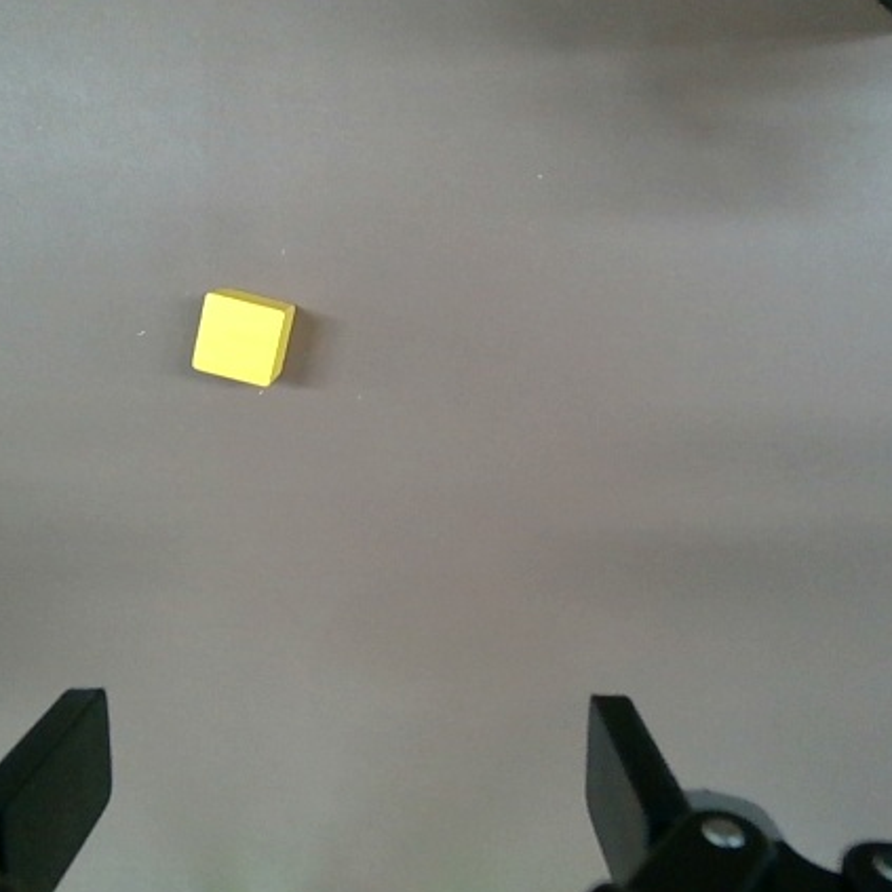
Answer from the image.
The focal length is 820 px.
* **L/R of the yellow block w.r.t. gripper:** left
* **gripper advance to level with the yellow block:** 350 millimetres
* **Wrist camera up/down from the gripper axis toward the yellow block:** up
